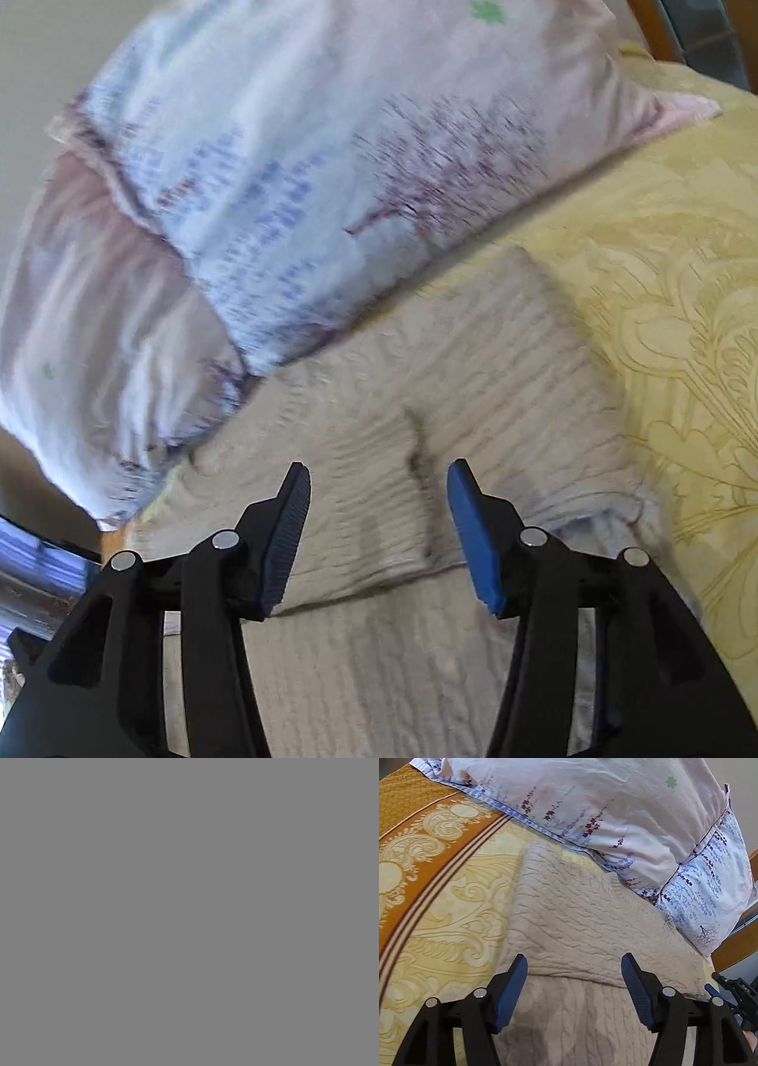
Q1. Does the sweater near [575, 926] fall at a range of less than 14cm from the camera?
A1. no

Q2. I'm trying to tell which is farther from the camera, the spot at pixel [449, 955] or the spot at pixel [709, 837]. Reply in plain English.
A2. Comparing how far the spot at pixel [449, 955] and the spot at pixel [709, 837] are from the camera, the farther is the spot at pixel [709, 837].

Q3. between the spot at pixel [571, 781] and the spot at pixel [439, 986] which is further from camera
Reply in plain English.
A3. Of the pair the spot at pixel [571, 781] and the spot at pixel [439, 986], the one farther out is the spot at pixel [571, 781].

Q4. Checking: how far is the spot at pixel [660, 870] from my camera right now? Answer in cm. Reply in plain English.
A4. The spot at pixel [660, 870] appears at a camera distance of 31cm.

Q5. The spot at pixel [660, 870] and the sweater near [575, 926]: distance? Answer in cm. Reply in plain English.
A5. Straight-line distance, the spot at pixel [660, 870] to the sweater near [575, 926]: 23cm.

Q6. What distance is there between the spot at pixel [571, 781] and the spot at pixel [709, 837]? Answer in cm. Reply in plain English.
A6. Measured in 3D, the distance from the spot at pixel [571, 781] to the spot at pixel [709, 837] is 35cm.

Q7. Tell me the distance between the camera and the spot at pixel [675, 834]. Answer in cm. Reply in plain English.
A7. From the look of it, the spot at pixel [675, 834] is 28cm from the camera.

